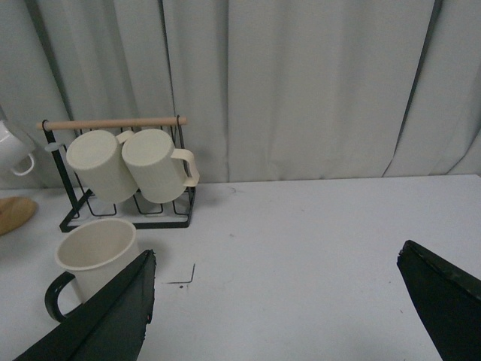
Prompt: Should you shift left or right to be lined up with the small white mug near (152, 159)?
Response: left

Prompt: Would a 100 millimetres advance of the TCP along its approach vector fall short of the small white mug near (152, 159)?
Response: yes

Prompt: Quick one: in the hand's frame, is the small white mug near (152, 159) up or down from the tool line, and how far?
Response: 113 millimetres down

